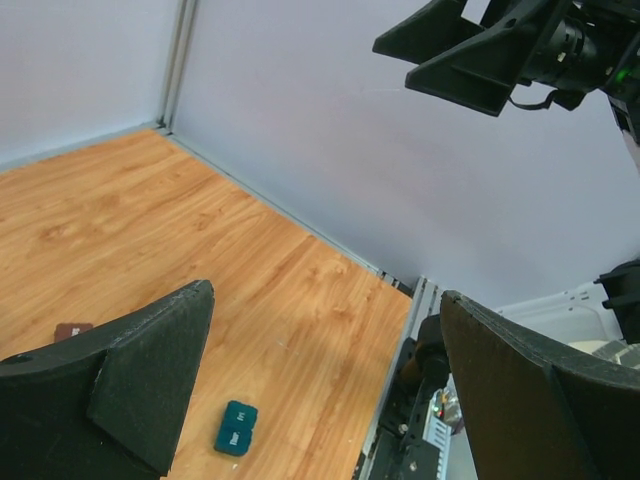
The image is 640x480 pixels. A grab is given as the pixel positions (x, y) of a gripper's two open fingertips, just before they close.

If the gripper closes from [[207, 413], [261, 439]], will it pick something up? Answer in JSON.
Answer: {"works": true}

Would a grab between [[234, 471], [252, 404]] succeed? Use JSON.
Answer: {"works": true}

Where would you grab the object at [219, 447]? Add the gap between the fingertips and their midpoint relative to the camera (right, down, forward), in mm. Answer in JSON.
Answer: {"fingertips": [[210, 424], [256, 439]], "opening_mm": 60, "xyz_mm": [-114, 233, 479]}

